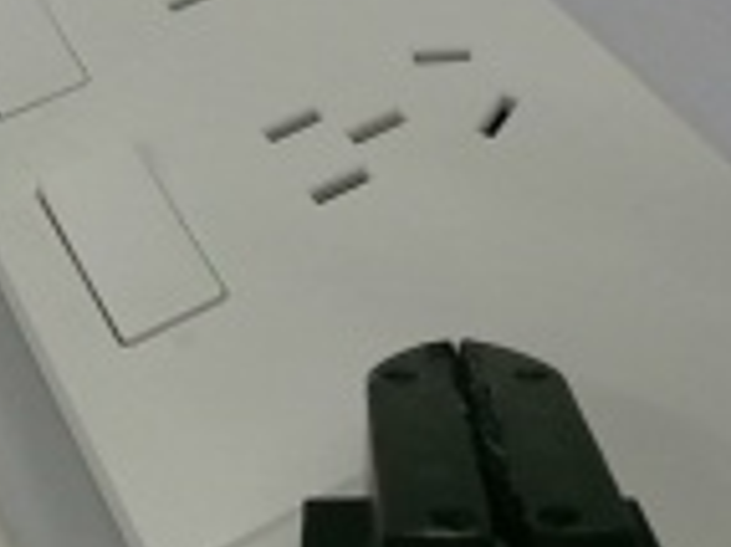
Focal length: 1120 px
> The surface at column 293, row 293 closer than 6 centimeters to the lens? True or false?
False
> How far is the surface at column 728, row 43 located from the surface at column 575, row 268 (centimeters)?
7.8 centimeters
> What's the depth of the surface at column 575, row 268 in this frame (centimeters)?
12.9 centimeters
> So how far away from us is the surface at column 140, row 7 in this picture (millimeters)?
163 millimeters
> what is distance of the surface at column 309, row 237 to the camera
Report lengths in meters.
0.134 meters
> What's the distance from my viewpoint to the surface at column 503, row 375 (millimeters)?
93 millimeters
